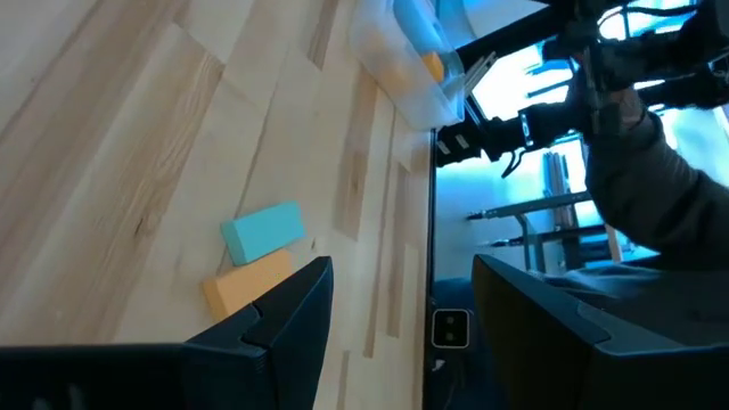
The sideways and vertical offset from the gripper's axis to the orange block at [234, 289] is 9.3 centimeters left and 6.9 centimeters down.
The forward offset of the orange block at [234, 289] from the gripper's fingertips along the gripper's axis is 9.9 centimeters.
